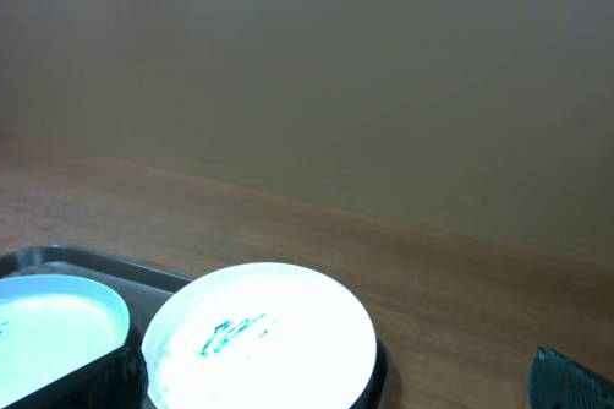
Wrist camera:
### tcp to the plate near (261, 338) along the approach axis, how far
(in cm) Roughly is fine.
19 centimetres

### distance from fingertips to the grey tray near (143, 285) (cm)? Roughly is fine.
37 centimetres

### How far to the left or right of where the gripper is pointing is the plate near (261, 338) (cm)? Roughly is fine.
Left 7 centimetres

